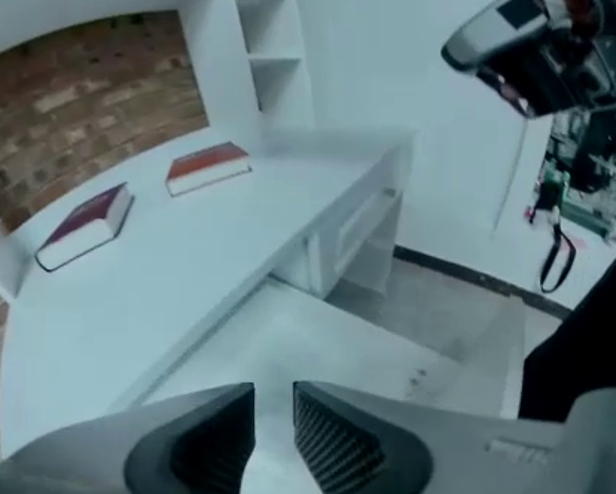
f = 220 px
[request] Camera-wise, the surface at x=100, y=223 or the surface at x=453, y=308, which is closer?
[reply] The surface at x=100, y=223.
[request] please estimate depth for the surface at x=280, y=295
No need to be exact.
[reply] ~32 centimetres.
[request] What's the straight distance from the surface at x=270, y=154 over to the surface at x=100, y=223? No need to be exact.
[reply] ~37 centimetres.
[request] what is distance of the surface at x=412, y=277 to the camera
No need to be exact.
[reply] ~121 centimetres.
